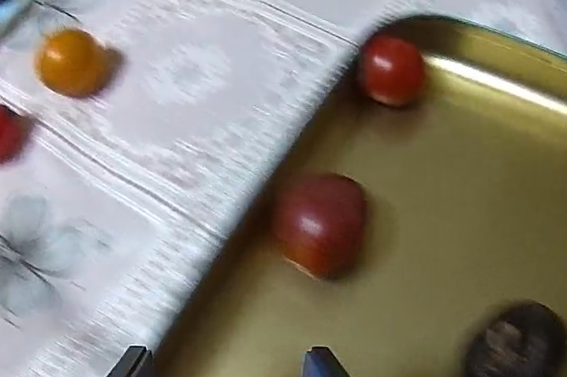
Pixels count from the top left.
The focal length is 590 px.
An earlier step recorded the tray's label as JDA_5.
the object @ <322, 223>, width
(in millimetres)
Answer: about 39 mm
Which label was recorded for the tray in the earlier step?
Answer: JDA_5
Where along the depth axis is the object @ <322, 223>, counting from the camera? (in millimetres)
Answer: about 228 mm
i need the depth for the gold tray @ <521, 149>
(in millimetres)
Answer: about 262 mm
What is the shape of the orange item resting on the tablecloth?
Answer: The orange item is round.
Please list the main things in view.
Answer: Tray, round fruits or vegetables, patterned tablecloth, gripper tips
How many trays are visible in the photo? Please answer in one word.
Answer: One
